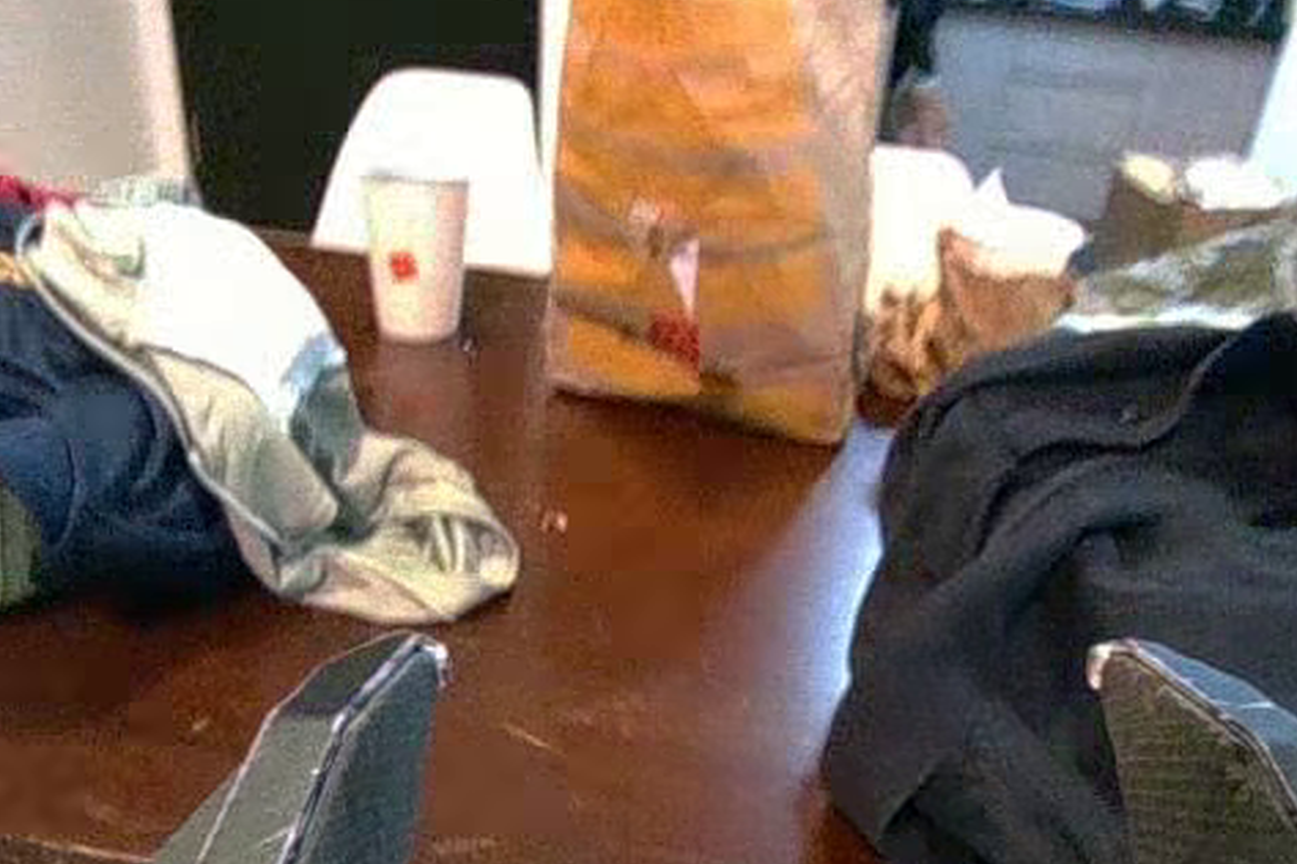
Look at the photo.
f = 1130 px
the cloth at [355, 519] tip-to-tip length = 223 millimetres.
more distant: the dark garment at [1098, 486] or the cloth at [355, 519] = The cloth.
